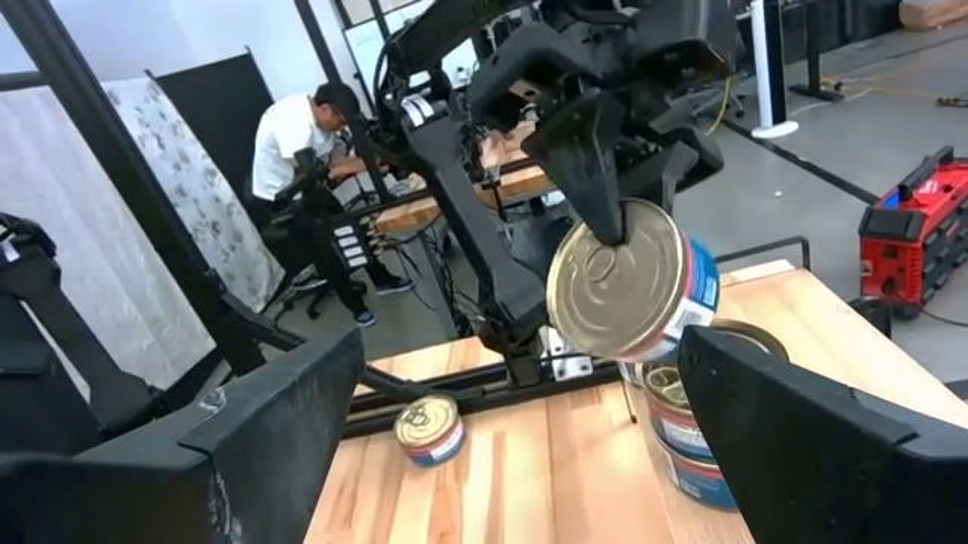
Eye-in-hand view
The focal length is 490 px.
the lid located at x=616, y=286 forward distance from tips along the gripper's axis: 5.3 in
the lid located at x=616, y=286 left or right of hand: right
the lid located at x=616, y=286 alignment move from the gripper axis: right: 2.3 in / down: 1.6 in
